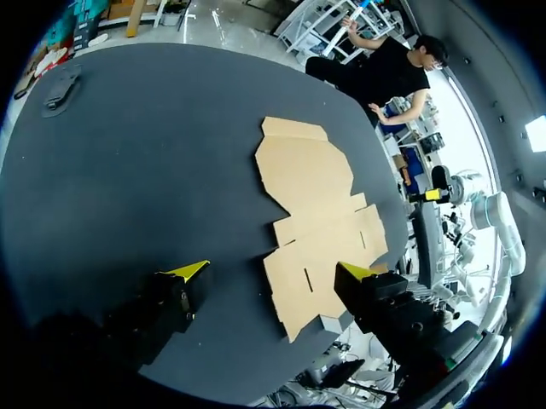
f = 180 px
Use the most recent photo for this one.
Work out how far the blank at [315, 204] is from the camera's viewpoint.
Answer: 31.0 cm
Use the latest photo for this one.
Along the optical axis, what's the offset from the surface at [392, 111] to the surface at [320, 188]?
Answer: -295.9 cm
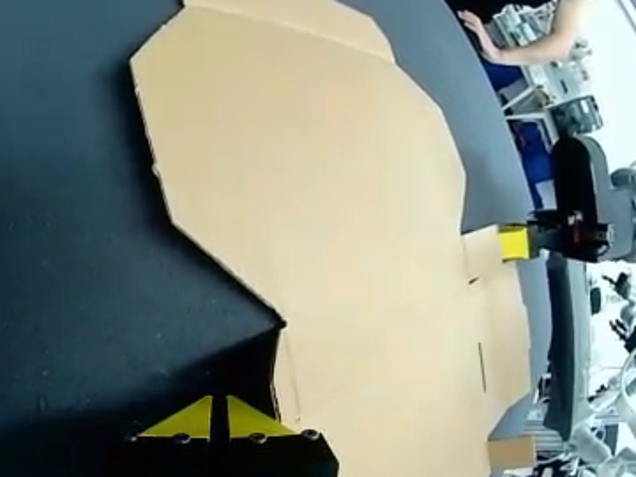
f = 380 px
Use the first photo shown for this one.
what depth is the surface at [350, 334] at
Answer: 131.1 cm
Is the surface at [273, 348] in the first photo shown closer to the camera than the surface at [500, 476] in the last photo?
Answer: Yes
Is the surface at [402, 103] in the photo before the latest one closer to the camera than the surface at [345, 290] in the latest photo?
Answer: No
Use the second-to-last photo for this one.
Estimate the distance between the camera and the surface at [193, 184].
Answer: 20.3 cm
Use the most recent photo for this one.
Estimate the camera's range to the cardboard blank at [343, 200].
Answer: 17.0 cm
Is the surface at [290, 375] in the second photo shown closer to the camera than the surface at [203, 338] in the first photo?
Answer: Yes
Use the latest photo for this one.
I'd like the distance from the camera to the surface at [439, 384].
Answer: 21.0 cm
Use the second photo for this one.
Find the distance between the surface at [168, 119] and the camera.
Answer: 10.9 cm
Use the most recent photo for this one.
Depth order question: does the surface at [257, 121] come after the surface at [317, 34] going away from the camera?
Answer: No
